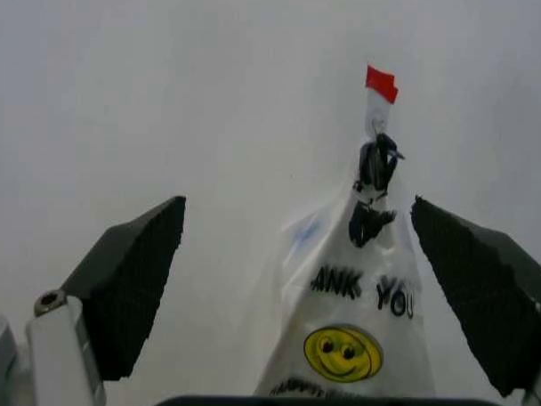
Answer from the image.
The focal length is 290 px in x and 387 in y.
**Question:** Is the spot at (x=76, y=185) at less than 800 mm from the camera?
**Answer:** yes

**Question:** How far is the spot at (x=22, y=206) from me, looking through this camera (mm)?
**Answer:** 341 mm

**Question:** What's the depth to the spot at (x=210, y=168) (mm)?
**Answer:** 394 mm

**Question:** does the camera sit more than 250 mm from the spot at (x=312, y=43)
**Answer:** yes

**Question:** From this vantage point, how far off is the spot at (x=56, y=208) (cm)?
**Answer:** 35.0 cm

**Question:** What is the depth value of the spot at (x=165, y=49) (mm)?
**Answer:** 368 mm

